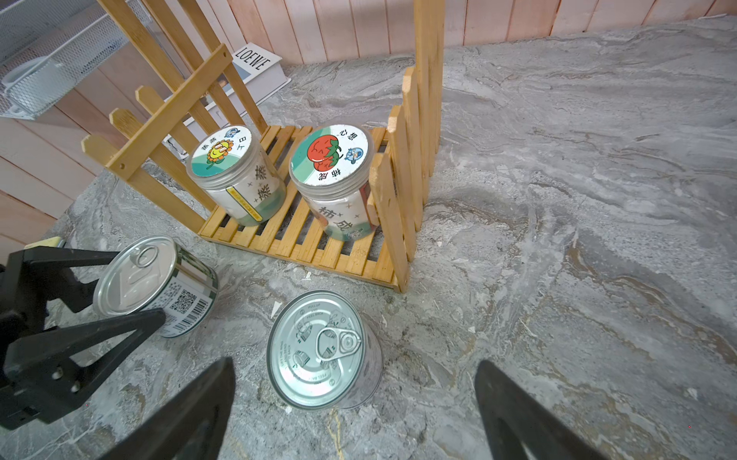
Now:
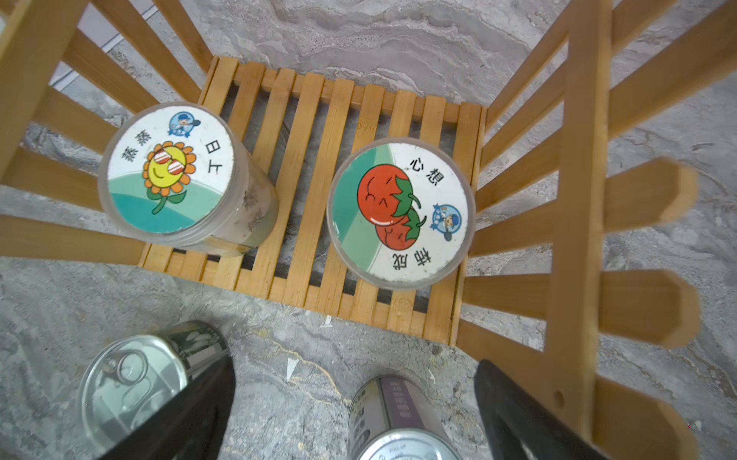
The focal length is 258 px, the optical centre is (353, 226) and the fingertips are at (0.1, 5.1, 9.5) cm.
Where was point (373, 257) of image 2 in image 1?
[308, 176]
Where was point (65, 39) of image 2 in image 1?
[191, 101]
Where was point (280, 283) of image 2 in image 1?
[276, 242]
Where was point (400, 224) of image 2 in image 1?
[328, 159]
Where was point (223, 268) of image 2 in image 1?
[245, 233]
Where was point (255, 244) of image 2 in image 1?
[265, 217]
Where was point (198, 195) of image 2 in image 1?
[229, 159]
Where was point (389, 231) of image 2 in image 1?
[321, 164]
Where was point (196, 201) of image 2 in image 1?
[227, 161]
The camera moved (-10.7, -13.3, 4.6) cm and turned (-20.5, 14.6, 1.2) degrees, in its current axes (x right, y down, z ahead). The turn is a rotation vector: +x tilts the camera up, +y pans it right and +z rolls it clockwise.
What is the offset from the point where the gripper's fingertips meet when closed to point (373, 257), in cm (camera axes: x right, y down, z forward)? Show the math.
Same point in image 1: (308, 176)
Lens distortion: small
Corrected for the turn = (308, 176) rotated by (20.5, -14.6, -1.2) degrees = (219, 59)
Parallax in y = 59 - 257 = -198 px
Pixels from centre = 59 - 226 = -167 px
Depth = (focal length · move down - pixels from centre · move ahead) / parallax = (258 · (-13.3) - (-167) · 4.6) / (-198) = (-3431.4 - (-768.2)) / (-198) = -2663.2 / (-198) = 13.5 cm
Right of the camera = (x - centre x) · depth / focal length = (373 - 353) · 13.5 / 258 = 1.0 cm
Down from the camera = (y - centre y) · depth / focal length = (257 - 226) · 13.5 / 258 = 1.6 cm
From the fingertips = (right, down, depth) - fingertips = (1.0, 1.6, 13.5) - (0.1, 5.1, 9.5) = (0.9, -3.5, 4.0) cm
Would the fingertips close on that exact spot? no
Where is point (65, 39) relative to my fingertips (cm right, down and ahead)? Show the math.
Same point in image 1: (191, 101)
Lens distortion: small, but non-square pixels can throw off triangulation
Depth ≈ 13.7 cm
Right of the camera ≈ -15.4 cm
Down from the camera ≈ -9.4 cm
From the fingertips = (right, down, depth) - fingertips = (-15.4, -9.4, 13.7) - (0.1, 5.1, 9.5) = (-15.5, -14.5, 4.2) cm
Would the fingertips close on that exact spot? no
